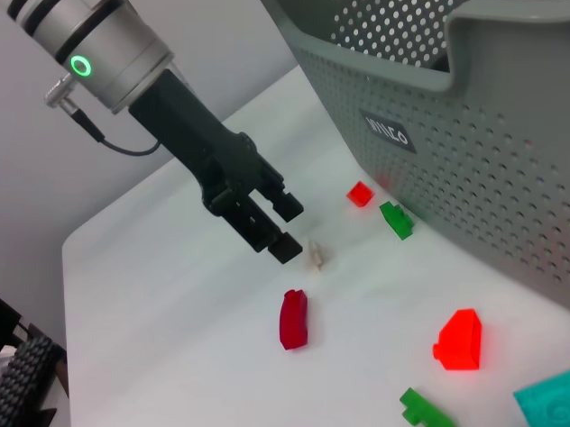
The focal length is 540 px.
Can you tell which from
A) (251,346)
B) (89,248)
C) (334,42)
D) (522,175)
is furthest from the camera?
(89,248)

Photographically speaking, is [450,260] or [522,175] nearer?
[522,175]

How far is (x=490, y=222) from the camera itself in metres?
0.294

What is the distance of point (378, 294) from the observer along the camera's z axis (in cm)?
38.2

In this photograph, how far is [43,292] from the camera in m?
0.827

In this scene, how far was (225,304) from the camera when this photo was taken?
18.33 inches

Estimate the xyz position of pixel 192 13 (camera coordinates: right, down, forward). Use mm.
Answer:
(-123, -267, 732)

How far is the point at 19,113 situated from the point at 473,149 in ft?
2.058

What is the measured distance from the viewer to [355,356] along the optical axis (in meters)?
0.353

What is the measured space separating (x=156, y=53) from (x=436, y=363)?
0.834 ft

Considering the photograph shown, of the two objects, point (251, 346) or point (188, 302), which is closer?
point (251, 346)

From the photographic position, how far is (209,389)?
15.89 inches

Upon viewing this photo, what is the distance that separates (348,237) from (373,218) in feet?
0.084

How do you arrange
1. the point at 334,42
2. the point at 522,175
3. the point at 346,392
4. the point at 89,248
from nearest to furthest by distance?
1. the point at 522,175
2. the point at 346,392
3. the point at 334,42
4. the point at 89,248

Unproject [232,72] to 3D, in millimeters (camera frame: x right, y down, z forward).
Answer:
(-76, -202, 785)

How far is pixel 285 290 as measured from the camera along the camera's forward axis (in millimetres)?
437

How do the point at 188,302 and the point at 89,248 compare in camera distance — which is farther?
the point at 89,248

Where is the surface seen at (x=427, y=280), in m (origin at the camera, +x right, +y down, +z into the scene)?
(0.095, 0.045, 0.367)

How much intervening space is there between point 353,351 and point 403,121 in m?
0.155

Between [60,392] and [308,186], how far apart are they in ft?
1.985

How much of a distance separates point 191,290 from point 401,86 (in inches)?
12.26

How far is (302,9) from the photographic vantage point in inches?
17.75

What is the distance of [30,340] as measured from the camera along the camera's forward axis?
1003 millimetres
